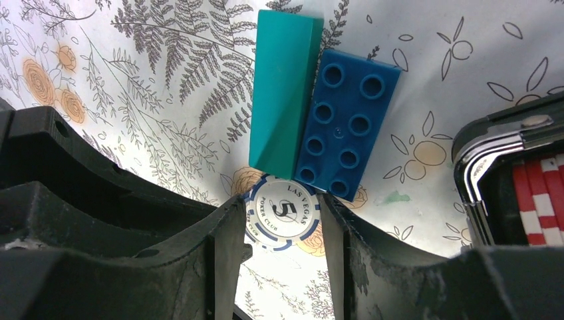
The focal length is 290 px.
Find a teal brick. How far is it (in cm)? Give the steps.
Pixel: (282, 93)
Edge pixels: (253, 91), (310, 99)
Apparent size = √((310 - 253)² + (99 - 91)²) = 58 px
Actual size ≈ 2.6 cm
Depth = focal length · actual size / apparent size = 290 · 2.6 / 58 = 13.0 cm
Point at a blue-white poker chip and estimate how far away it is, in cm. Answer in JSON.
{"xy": [282, 212], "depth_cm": 15.8}
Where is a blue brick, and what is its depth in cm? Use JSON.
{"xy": [346, 123], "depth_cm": 12.6}
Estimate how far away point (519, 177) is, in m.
0.080
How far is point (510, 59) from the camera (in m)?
0.098
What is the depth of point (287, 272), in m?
0.194
